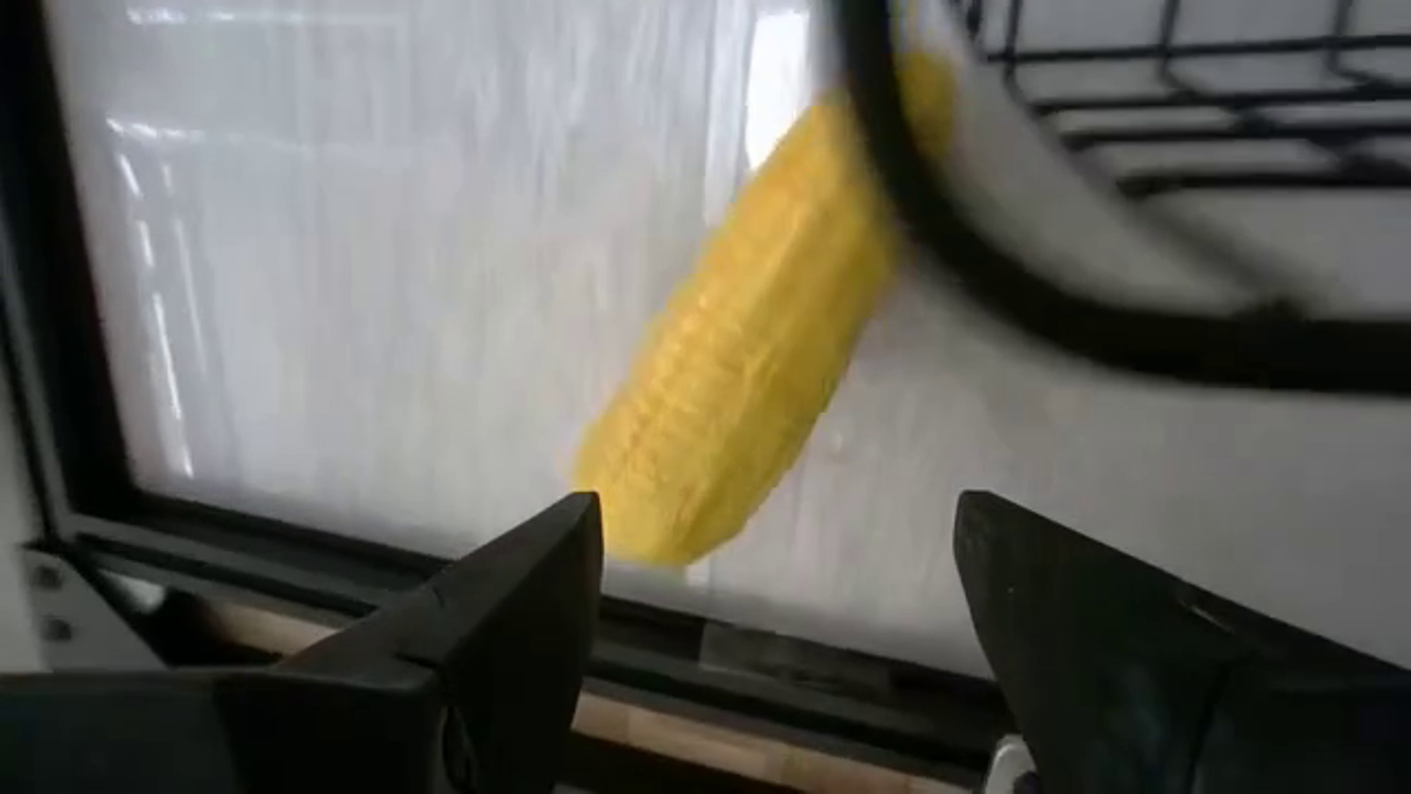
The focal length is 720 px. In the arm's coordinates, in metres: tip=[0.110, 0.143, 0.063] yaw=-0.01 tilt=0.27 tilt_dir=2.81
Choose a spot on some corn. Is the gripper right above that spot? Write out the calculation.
Corn: pixel (750, 331)
Spot straight below the gripper: (824, 414)
Error right in the image: about -0.010 m
Error up in the image: about 0.025 m
Image right, in the arm's axes = (cos(yaw), sin(yaw)) = (cos(-0.01), sin(-0.01)) = (1.000, -0.010)
Image up, in the arm's axes = (-sin(yaw), cos(yaw)) = (0.010, 1.000)
Move = error right * image right + error up * image up = -0.010 * (1.000, -0.010) + 0.025 * (0.010, 1.000) = (-0.010, 0.025) m
Target = tip + move = (0.110, 0.143) + (-0.010, 0.025) = (0.100, 0.168) m
Distance to move = sqrt((-0.010)^2 + 0.025^2) = 0.027 m
Lined up (within 0.02 m)? 0.027 >= 0.02, so no
